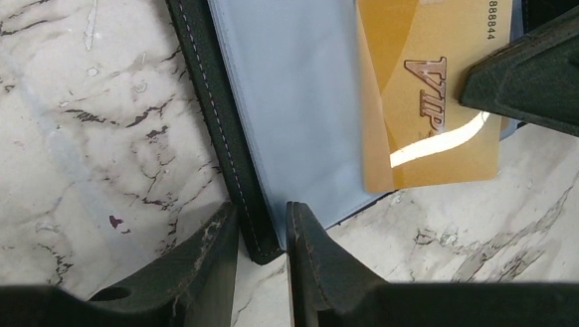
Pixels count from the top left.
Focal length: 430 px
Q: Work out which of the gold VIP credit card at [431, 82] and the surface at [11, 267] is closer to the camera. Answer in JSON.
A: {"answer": "surface at [11, 267]"}
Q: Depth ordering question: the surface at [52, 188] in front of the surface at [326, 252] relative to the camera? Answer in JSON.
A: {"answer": false}
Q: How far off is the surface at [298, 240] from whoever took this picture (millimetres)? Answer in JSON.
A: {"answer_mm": 109}
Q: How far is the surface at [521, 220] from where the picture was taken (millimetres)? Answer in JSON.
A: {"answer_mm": 236}
